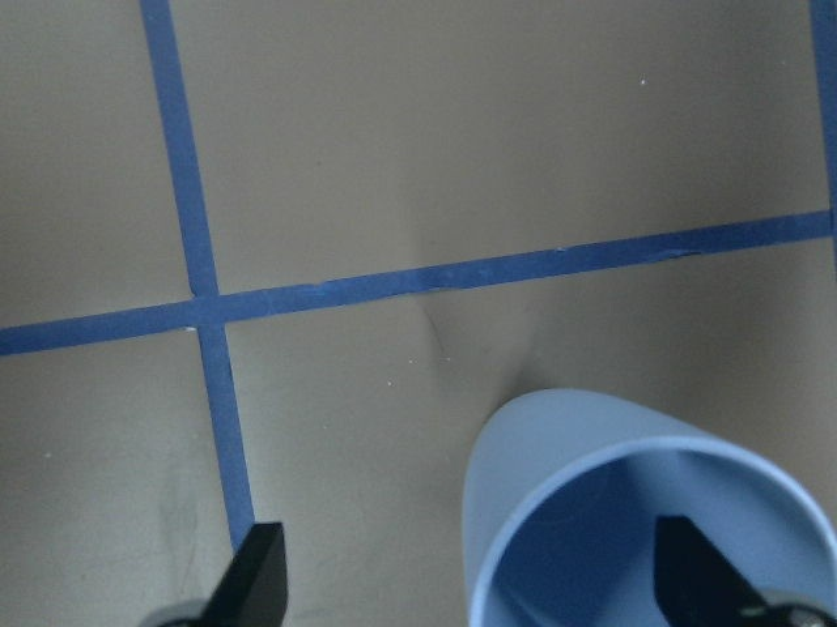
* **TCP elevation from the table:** 2.5 inches
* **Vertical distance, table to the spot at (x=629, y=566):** 1.2 inches
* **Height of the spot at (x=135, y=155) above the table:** 0.0 inches
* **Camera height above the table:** 8.6 inches
